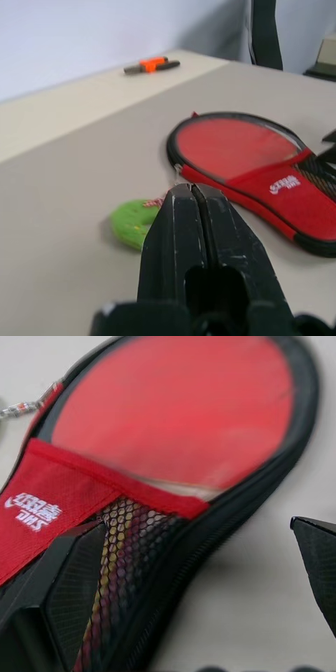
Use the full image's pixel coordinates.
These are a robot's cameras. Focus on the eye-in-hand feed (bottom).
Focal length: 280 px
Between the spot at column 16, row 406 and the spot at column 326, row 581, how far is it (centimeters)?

25.4 centimeters

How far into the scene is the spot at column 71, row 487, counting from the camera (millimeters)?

165 millimeters

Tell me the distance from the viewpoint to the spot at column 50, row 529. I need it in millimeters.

154 millimeters

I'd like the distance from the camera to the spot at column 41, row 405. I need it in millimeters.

224 millimeters

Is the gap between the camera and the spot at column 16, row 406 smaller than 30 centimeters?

yes

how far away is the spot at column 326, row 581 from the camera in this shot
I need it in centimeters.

8.3 centimeters

